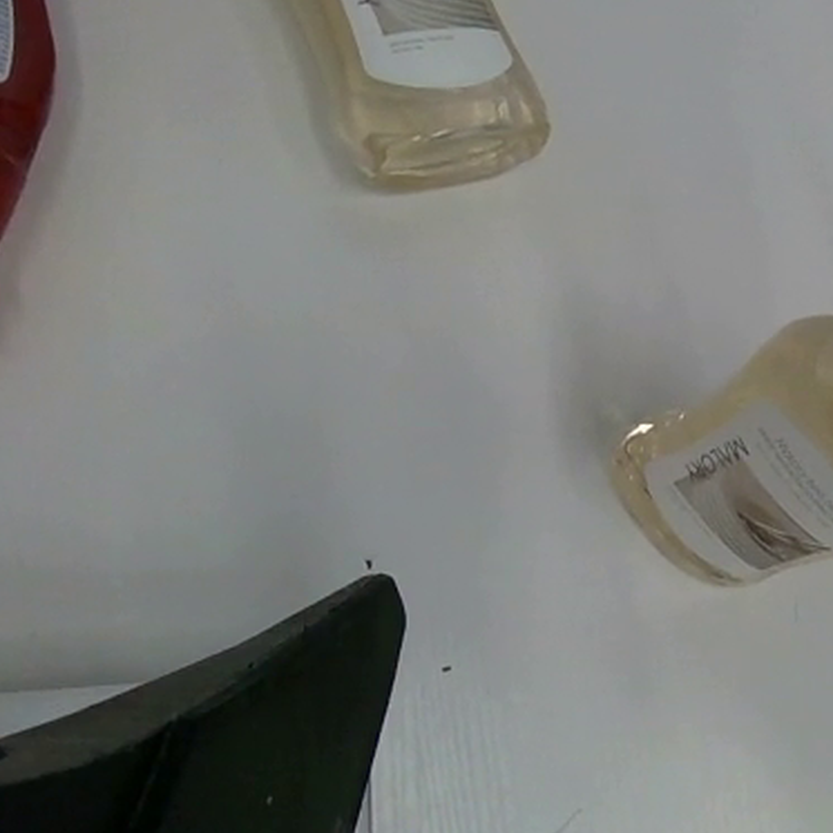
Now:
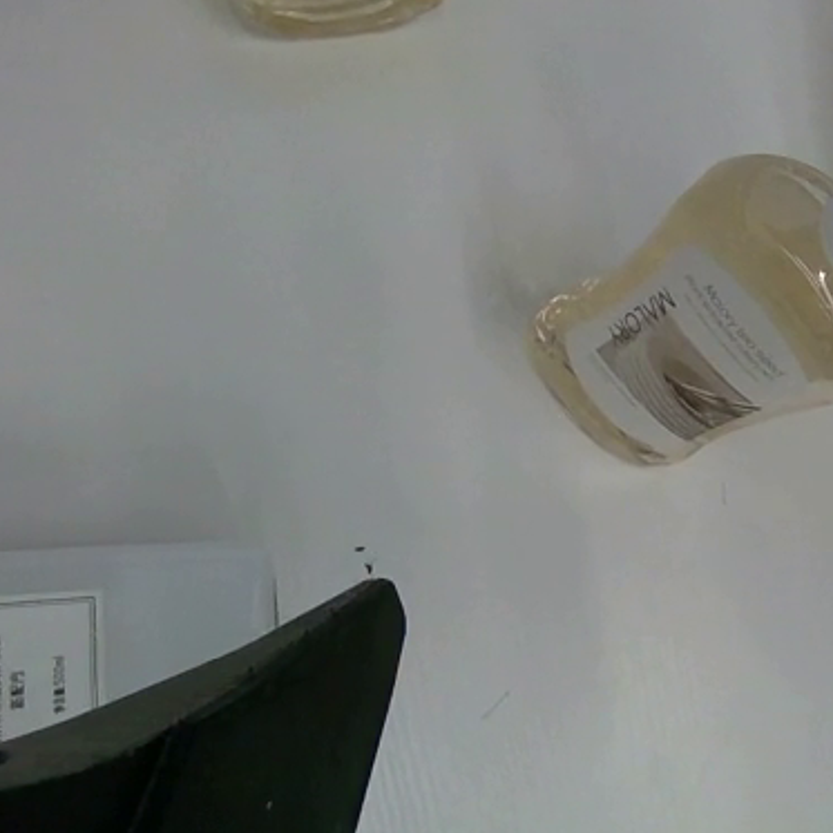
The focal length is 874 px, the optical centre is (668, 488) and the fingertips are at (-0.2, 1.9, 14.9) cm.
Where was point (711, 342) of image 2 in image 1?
[782, 489]
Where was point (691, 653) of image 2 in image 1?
[761, 772]
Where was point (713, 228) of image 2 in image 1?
[785, 386]
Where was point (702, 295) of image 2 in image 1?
[774, 447]
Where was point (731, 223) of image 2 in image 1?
[802, 382]
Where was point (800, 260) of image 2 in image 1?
out of view
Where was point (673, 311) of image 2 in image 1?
[746, 458]
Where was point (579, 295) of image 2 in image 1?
[660, 431]
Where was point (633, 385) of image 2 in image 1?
[708, 517]
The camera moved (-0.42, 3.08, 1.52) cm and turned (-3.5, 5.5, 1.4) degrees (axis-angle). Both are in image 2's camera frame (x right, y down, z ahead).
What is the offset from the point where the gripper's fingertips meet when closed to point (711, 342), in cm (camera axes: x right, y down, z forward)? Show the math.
Same point in image 1: (782, 489)
Lens distortion: small
With the camera's turn undone = (782, 489) rotated by (3.5, -5.5, -1.4) degrees = (697, 434)
Disparity in y = 434 - 342 = 92 px
Pixels from centre = 434 - 488 = -54 px
Depth = (focal length * move down - pixels from centre * move ahead) / disparity = (874 * 3.08 - (-54) * 1.52) / 92 = (2691.92 - (-82.08)) / 92 = 2774 / 92 = 30.2 cm
Right of the camera = (x - centre x) * depth / focal length = (711 - 668) * 30.2 / 874 = 1.5 cm
Down from the camera = (y - centre y) * depth / focal length = (342 - 488) * 30.2 / 874 = -5.0 cm
From the fingertips = (right, down, depth) - fingertips = (1.5, -5.0, 30.2) - (-0.2, 1.9, 14.9) = (1.7, -6.9, 15.3) cm
Between the fingers? no
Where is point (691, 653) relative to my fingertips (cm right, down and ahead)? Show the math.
Same point in image 1: (761, 772)
Lens distortion: small
With the camera's turn undone = (761, 772) rotated by (3.5, -5.5, -1.4) degrees = (682, 711)
Disparity in y = 711 - 653 = 58 px
Pixels from centre = 711 - 488 = 223 px
Depth = (focal length * move down - pixels from centre * move ahead) / disparity = (874 * 3.08 - 223 * 1.52) / 58 = (2691.92 - 338.96) / 58 = 2352.96 / 58 = 40.6 cm
Right of the camera = (x - centre x) * depth / focal length = (691 - 668) * 40.6 / 874 = 1.1 cm
Down from the camera = (y - centre y) * depth / focal length = (653 - 488) * 40.6 / 874 = 7.7 cm
From the fingertips = (right, down, depth) - fingertips = (1.1, 7.7, 40.6) - (-0.2, 1.9, 14.9) = (1.3, 5.8, 25.7) cm
Between the fingers? no
